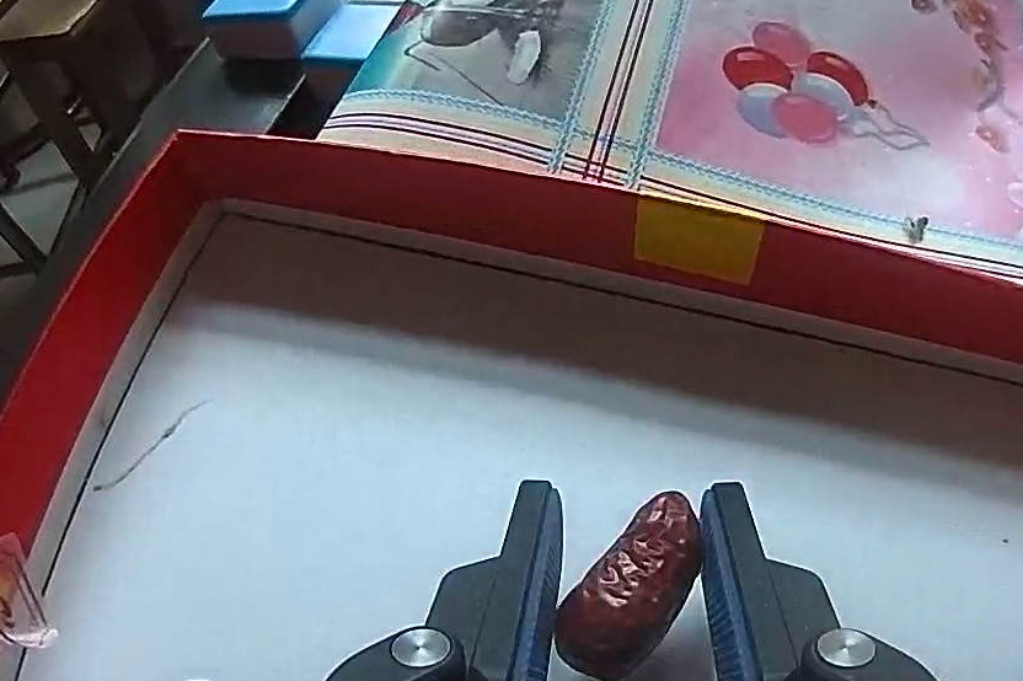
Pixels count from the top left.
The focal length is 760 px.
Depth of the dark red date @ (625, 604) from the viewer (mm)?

approximately 103 mm

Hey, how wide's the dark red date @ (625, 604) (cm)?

approximately 1.4 cm

